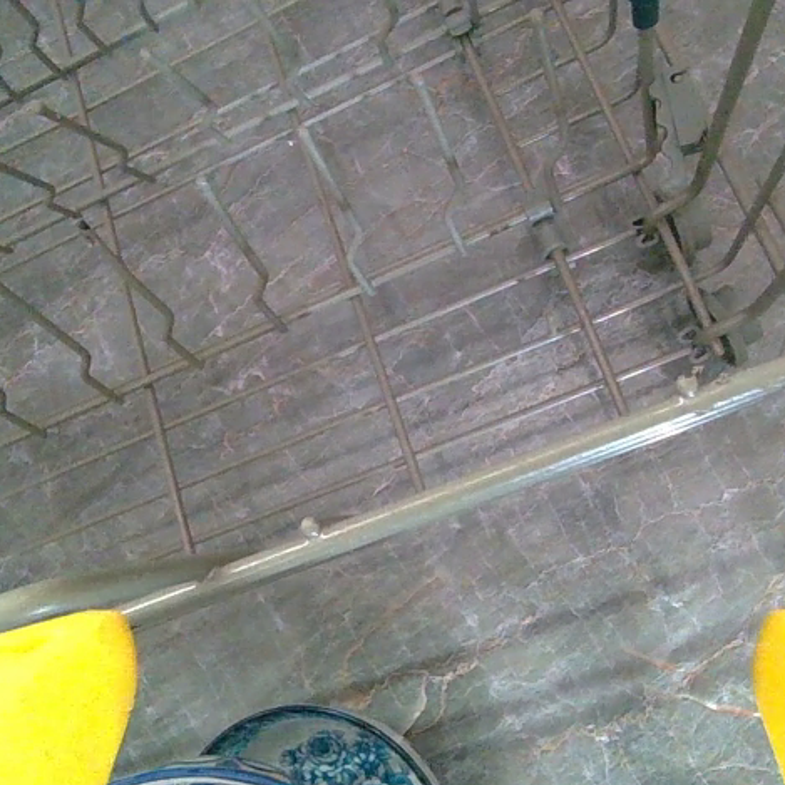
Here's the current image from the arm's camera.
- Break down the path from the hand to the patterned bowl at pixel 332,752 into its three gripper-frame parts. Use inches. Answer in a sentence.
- Shift 2 inches to the left, 7 inches down and 5 inches forward.
